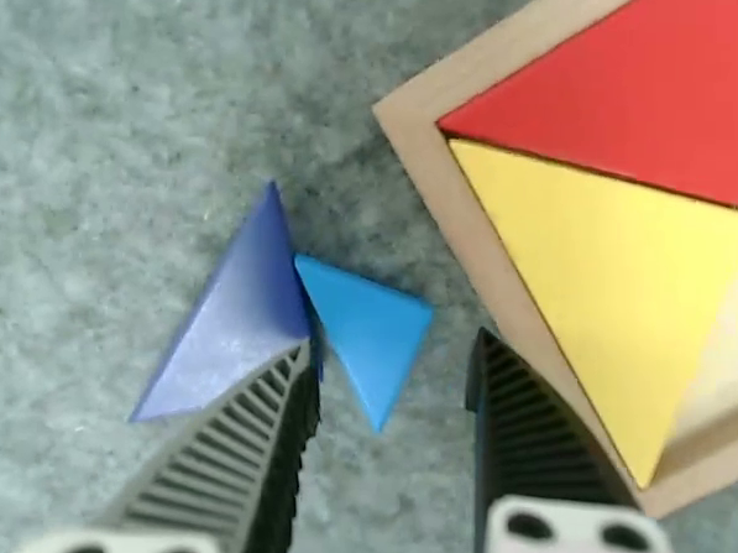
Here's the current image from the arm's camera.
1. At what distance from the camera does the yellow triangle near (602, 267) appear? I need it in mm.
116 mm.
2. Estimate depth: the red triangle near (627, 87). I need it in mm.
107 mm.
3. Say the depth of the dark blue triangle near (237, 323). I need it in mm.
119 mm.
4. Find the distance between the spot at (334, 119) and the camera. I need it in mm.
117 mm.
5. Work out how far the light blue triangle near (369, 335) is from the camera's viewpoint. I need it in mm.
121 mm.
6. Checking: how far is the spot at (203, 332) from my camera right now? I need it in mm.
120 mm.
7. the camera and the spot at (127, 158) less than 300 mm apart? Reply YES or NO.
YES.
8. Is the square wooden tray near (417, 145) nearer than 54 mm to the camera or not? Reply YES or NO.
NO.
